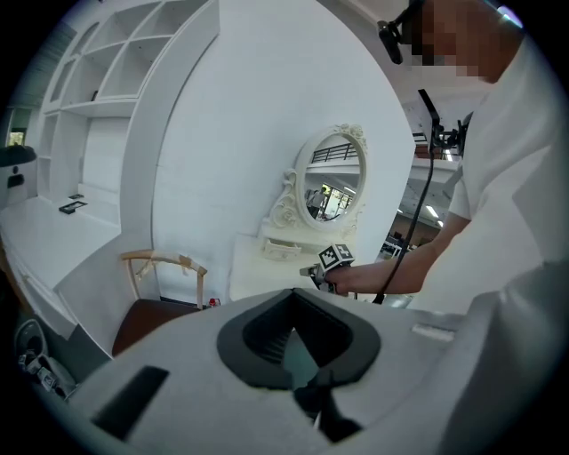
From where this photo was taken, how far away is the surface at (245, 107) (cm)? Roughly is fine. 57 centimeters
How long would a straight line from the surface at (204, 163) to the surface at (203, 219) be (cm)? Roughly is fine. 32 centimeters
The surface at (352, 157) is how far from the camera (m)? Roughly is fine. 0.88 meters
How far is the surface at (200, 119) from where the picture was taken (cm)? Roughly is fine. 53 centimeters
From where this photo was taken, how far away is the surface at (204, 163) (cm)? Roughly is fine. 62 centimeters
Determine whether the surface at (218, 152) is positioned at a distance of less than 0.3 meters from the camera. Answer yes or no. no
